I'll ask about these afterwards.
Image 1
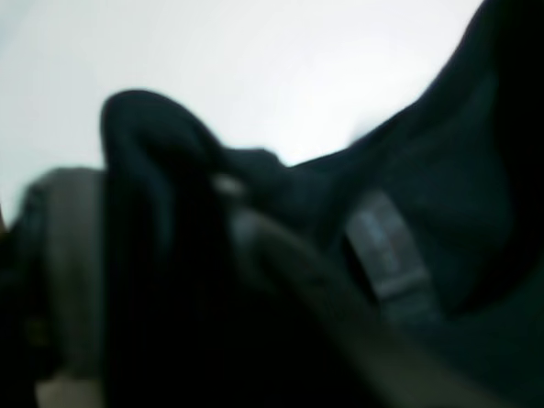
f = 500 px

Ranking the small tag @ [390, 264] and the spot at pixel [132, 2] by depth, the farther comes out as the spot at pixel [132, 2].
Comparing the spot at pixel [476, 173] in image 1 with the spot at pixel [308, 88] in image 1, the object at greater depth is the spot at pixel [308, 88] in image 1.
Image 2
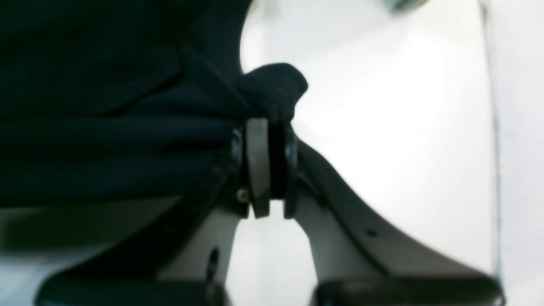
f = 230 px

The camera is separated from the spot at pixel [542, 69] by 296 mm.
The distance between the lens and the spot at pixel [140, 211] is 142 mm.
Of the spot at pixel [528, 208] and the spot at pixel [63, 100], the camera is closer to the spot at pixel [63, 100].
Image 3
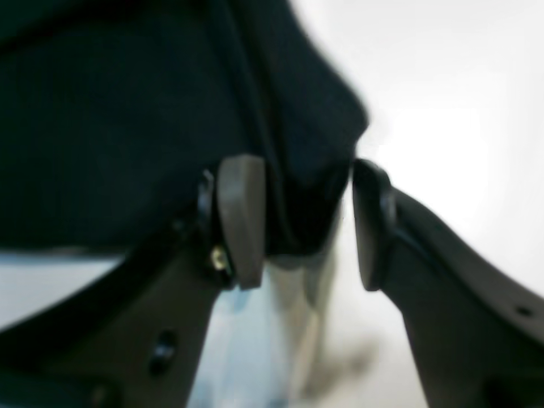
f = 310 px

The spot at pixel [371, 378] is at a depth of 124 mm.
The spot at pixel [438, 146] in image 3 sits 126 mm from the camera.
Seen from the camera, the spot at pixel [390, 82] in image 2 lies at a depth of 226 mm.
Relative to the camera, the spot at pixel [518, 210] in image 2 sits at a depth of 267 mm.
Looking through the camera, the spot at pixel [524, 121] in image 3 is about 128 mm away.
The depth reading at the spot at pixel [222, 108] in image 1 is 225 mm.
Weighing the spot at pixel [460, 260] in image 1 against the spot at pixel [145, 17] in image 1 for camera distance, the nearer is the spot at pixel [460, 260] in image 1.
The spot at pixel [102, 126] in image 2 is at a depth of 133 mm.
